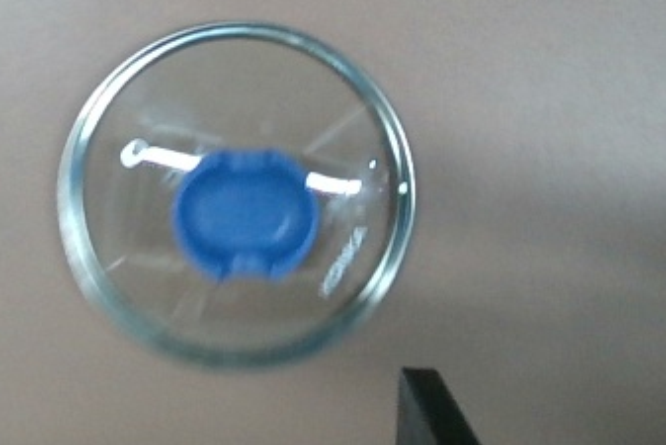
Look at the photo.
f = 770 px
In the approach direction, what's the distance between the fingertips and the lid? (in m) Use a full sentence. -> Along where the gripper points, the separation between its tips and the lid is 0.169 m.
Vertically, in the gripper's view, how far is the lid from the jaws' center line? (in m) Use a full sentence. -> Looking through the wrist camera, the vertical separation between the gripper's forward line and the lid is 0.021 m up.
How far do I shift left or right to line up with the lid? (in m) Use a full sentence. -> The left/right gap between the gripper fingers and the lid measures 0.016 m to the right.
